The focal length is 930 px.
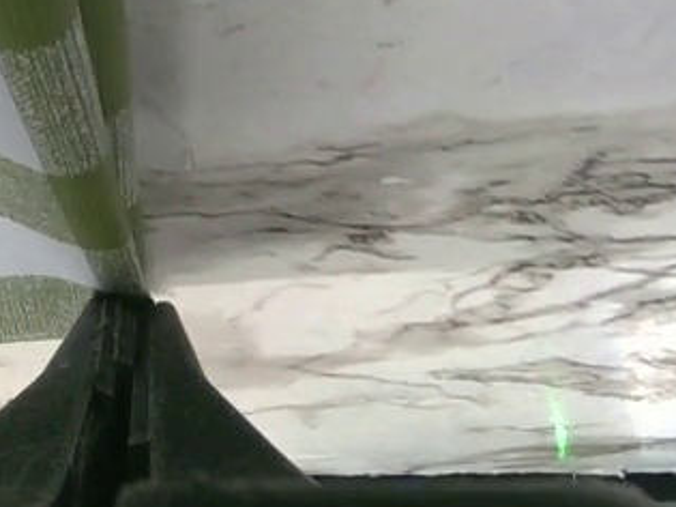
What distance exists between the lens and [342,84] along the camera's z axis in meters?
0.107

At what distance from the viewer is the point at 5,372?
0.644ft

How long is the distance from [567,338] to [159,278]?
0.086 metres

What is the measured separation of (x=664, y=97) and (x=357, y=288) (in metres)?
0.065

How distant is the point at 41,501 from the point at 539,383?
0.175 meters

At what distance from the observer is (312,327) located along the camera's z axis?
0.183 meters

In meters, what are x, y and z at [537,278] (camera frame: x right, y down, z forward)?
(0.033, 0.004, 0.166)

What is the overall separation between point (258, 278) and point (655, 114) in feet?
0.221

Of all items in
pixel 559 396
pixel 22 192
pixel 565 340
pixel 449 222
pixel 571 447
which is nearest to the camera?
pixel 22 192

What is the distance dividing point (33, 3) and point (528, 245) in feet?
0.322

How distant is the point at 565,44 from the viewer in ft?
0.340

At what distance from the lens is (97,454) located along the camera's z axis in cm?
8.4

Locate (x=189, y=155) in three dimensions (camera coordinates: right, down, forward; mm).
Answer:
(-19, -13, 118)

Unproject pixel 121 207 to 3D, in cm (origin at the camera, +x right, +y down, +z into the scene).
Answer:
(-2.8, -0.6, 11.6)

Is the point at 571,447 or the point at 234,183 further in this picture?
the point at 571,447

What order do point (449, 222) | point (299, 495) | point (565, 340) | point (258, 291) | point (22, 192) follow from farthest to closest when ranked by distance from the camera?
point (565, 340), point (258, 291), point (449, 222), point (22, 192), point (299, 495)

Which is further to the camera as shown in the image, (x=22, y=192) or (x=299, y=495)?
(x=22, y=192)

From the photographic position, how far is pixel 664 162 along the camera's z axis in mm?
131

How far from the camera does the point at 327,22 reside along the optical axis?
96mm

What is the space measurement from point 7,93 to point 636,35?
0.215 feet

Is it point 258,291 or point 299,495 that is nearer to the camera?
point 299,495

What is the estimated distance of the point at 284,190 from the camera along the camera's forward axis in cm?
12.9

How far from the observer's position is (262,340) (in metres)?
0.188
